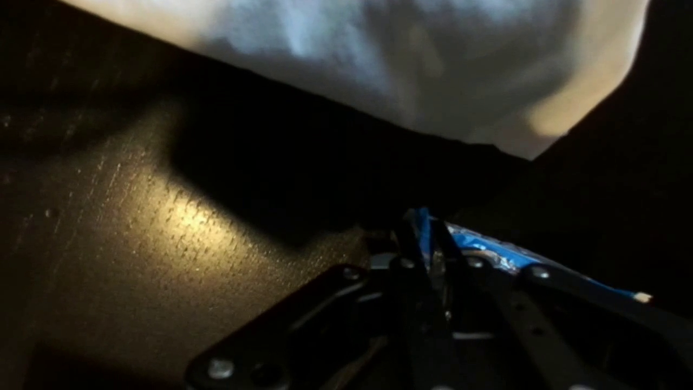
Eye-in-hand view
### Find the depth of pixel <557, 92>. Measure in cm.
~13.3 cm.

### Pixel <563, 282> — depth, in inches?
~4.5 in.

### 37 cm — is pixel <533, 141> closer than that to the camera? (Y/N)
Y.

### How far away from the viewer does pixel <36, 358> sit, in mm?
~156 mm.

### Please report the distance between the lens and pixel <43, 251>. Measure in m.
~0.143 m.

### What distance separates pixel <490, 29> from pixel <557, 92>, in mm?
~33 mm.

